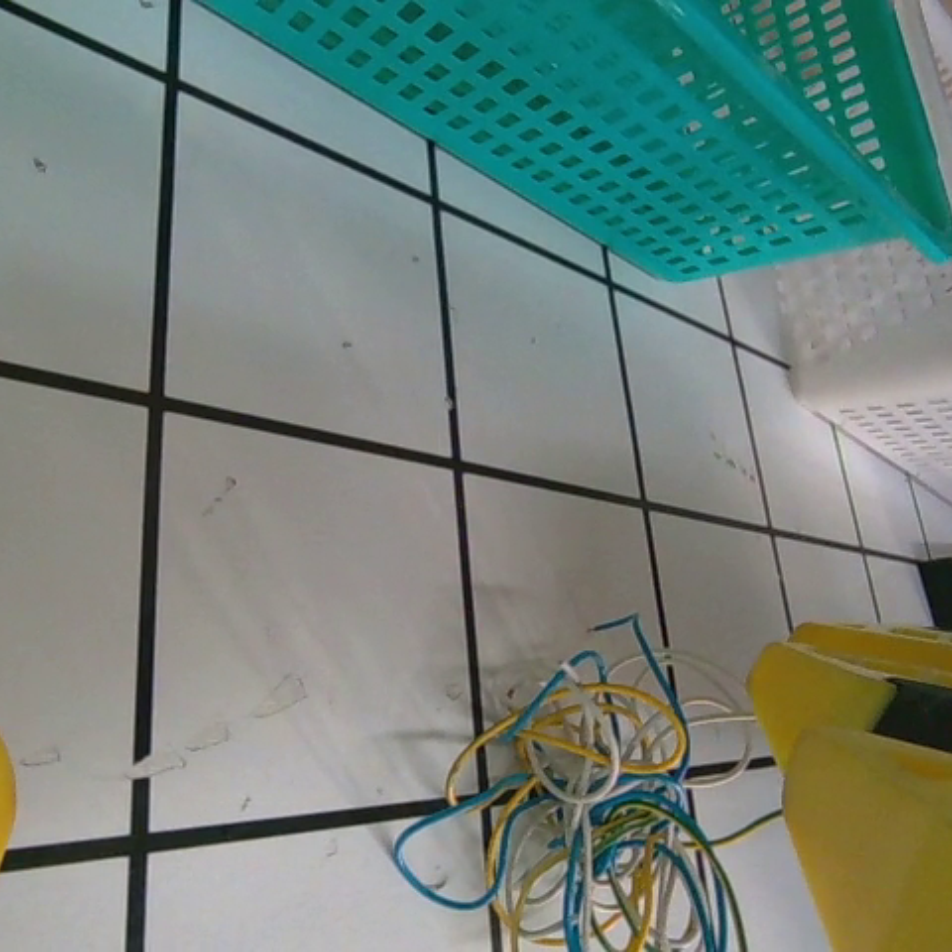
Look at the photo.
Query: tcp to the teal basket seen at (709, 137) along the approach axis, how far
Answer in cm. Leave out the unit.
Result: 21.2
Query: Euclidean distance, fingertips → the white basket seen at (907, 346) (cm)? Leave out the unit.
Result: 37.8
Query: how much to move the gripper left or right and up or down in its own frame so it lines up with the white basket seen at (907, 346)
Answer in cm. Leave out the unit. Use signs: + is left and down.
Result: (-24.3, 3.4)
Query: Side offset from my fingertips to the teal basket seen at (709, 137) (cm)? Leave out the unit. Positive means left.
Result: -10.4
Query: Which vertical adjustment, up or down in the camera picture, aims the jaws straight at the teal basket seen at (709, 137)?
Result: up
